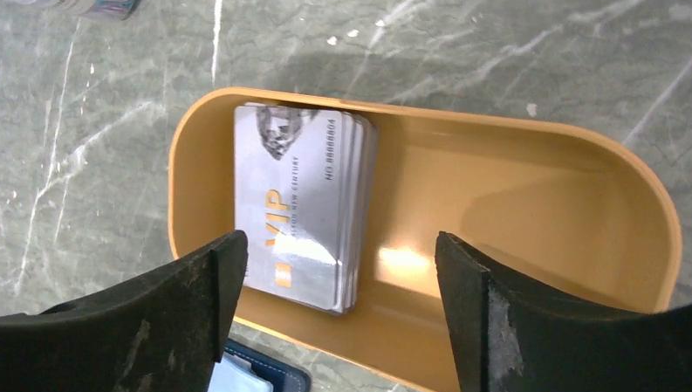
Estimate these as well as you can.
Q: how far between the surface at [473, 89] and the surface at [151, 76]
[A] 19 cm [B] 10 cm
A: [A]
Q: Measure the surface at [366, 298] to the surface at [428, 216], straight line.
[A] 1 cm [B] 2 cm [C] 3 cm [D] 5 cm
A: [D]
Q: Quick one: depth of the surface at [195, 113]?
[A] 10 cm [B] 27 cm [C] 6 cm [D] 16 cm
A: [D]
